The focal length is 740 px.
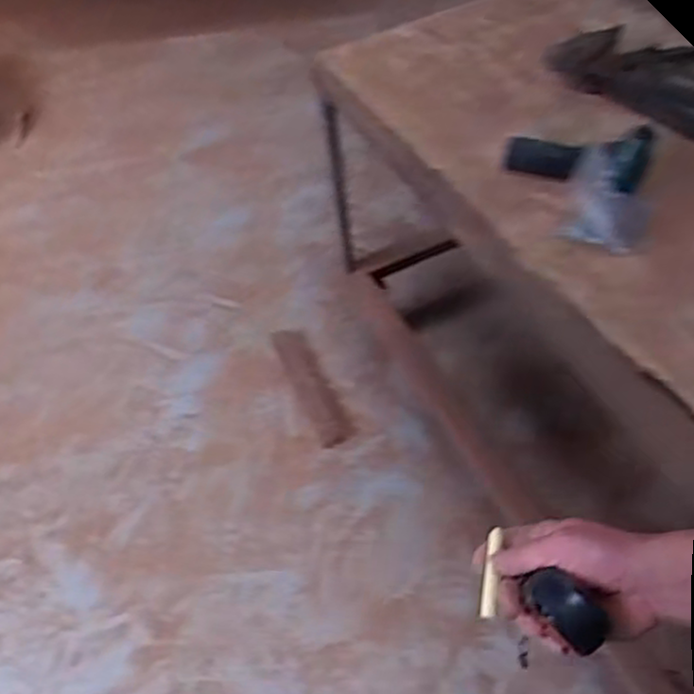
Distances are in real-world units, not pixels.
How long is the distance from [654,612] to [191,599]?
3.801 feet

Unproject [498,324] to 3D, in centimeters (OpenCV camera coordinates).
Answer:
(34.3, -5.0, 167.9)

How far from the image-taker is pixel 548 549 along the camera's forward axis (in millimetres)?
532

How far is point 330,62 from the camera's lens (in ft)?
4.200

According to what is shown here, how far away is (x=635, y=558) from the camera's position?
1.694 feet

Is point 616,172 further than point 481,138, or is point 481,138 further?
point 481,138

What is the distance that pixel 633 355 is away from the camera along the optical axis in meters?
0.851

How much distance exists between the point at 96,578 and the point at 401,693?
64.6cm

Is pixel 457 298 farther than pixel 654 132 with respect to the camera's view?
Yes

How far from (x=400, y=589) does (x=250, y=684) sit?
32.8 centimetres

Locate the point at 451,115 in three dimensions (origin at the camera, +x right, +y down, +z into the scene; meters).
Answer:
(0.166, -0.368, 1.182)

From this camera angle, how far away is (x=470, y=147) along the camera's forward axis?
112.1cm

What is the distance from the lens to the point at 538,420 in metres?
1.566

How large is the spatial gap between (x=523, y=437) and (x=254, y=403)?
0.626 m

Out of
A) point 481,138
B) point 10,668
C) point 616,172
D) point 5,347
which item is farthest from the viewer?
point 5,347

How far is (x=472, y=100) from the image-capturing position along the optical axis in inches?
48.64

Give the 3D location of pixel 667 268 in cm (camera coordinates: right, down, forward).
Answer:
(40.3, -9.9, 93.5)

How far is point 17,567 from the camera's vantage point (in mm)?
1552

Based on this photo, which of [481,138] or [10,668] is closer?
[481,138]

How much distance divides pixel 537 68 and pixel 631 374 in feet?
2.125

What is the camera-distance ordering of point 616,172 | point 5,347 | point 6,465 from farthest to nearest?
point 5,347 > point 6,465 > point 616,172

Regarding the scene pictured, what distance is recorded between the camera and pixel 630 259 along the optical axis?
0.960 meters

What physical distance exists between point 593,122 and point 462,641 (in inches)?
36.74
